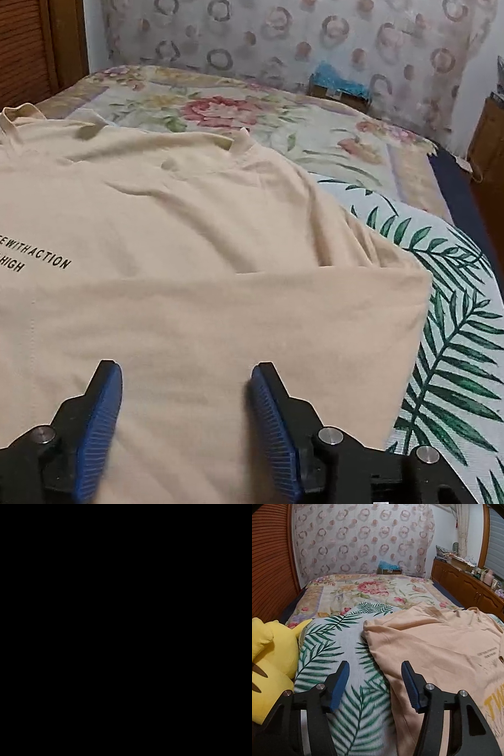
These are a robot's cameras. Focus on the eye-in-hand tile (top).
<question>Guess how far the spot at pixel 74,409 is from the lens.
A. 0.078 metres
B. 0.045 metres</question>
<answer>A</answer>
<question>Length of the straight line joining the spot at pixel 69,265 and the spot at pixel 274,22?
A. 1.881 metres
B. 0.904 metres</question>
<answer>A</answer>
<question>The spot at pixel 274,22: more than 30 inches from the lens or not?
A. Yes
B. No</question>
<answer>A</answer>
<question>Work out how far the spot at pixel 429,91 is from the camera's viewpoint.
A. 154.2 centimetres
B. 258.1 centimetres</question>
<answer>A</answer>
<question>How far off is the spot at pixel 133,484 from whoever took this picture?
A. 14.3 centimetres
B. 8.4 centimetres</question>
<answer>B</answer>
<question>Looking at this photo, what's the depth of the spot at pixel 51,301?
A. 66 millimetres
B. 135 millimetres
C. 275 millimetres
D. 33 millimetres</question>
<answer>B</answer>
